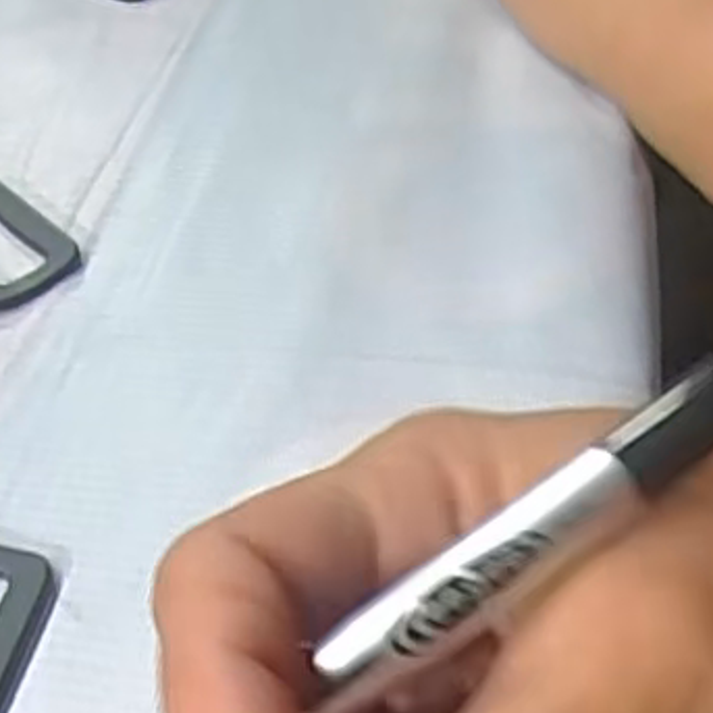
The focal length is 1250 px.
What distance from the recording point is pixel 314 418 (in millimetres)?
321

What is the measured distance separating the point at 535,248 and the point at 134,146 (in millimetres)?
139

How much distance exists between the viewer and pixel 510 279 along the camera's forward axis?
0.349 m

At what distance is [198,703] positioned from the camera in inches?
5.50

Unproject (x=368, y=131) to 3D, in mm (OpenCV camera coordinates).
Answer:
(4, -72, 398)

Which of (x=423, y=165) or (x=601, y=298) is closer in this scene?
(x=601, y=298)

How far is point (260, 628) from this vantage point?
0.148m

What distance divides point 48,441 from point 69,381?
0.83 inches

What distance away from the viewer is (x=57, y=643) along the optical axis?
0.270 m

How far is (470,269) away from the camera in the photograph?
353mm

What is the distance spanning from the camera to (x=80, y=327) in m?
0.343

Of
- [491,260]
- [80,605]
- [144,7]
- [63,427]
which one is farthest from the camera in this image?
[144,7]

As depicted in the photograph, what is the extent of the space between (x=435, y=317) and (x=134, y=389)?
0.084 meters

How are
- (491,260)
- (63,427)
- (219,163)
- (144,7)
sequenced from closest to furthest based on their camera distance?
(63,427) → (491,260) → (219,163) → (144,7)

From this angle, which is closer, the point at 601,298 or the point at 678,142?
the point at 601,298

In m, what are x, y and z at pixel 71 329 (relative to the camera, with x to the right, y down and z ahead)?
(-0.079, -0.007, 0.343)

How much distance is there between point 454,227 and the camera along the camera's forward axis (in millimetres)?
365

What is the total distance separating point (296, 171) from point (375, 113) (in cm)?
3.7

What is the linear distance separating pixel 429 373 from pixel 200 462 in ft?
0.210

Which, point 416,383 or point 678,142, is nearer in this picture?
point 416,383

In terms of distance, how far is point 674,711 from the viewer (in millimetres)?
152

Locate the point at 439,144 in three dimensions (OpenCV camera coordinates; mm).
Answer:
(26, -67, 392)

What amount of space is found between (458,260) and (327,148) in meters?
0.067
